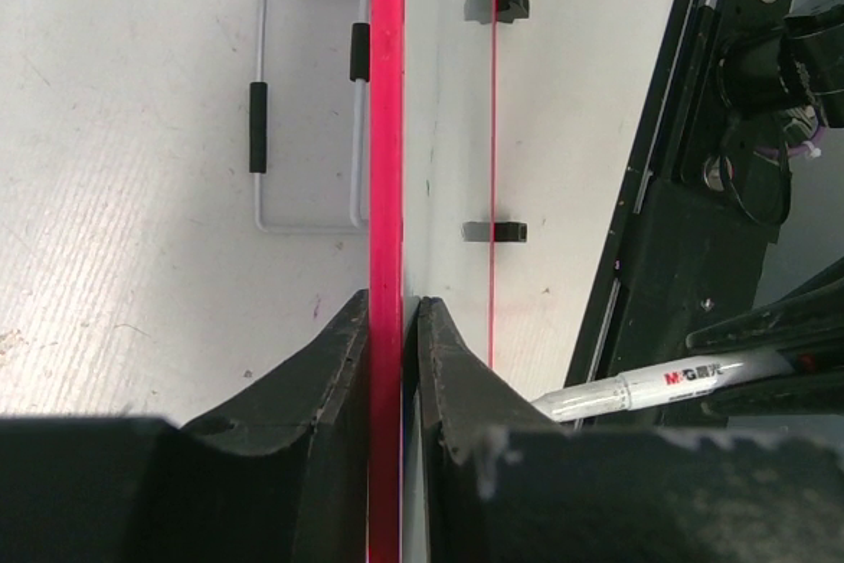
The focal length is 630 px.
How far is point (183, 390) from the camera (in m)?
0.358
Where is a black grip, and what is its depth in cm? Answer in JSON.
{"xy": [255, 85], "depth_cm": 36.5}
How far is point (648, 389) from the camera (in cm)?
15.9
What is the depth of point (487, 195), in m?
0.425
